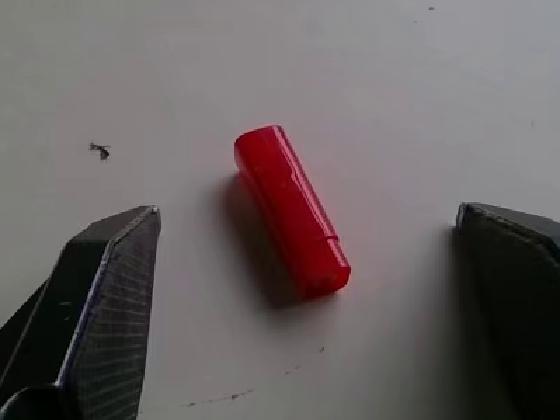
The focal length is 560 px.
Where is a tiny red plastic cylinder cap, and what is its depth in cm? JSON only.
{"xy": [291, 211], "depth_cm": 9.7}
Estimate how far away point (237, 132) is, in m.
0.118
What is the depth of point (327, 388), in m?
0.091
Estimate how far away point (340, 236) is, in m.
0.104
